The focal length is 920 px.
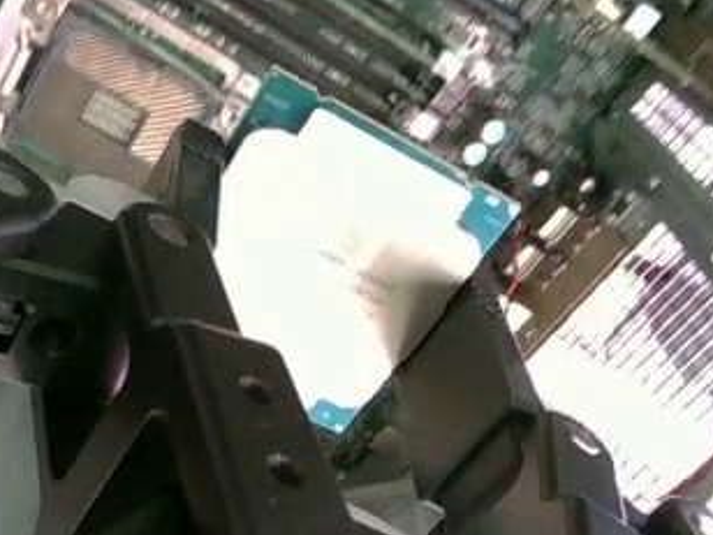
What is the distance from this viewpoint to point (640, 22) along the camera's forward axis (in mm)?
247

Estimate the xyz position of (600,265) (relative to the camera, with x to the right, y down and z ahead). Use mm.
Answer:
(81, 0, 320)

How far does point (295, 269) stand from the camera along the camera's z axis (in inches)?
5.75

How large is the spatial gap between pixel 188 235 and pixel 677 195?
19.6 cm

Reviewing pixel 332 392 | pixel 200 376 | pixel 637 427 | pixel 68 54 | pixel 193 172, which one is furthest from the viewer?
pixel 637 427

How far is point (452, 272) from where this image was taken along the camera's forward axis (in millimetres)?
150

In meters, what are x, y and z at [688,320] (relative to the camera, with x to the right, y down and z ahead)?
(0.133, 0.022, 0.388)

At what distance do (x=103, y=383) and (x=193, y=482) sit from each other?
0.117 feet

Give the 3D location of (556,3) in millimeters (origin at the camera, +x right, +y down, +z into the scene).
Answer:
(63, -85, 308)

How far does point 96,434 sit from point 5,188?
30 millimetres

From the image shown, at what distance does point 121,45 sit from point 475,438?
21.3 centimetres

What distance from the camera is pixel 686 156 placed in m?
0.28

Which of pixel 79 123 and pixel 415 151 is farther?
pixel 79 123

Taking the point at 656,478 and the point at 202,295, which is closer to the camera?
the point at 202,295

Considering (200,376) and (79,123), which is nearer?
(200,376)

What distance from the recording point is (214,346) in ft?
0.29

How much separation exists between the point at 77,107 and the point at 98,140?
0.01 m

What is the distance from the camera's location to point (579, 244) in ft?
1.10

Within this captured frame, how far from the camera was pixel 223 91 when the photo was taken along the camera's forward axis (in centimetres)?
30.9

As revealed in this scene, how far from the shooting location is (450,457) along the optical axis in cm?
13.6

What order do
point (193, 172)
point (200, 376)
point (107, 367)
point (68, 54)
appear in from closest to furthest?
1. point (200, 376)
2. point (107, 367)
3. point (193, 172)
4. point (68, 54)

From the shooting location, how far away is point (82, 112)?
1.008ft

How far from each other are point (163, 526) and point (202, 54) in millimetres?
248
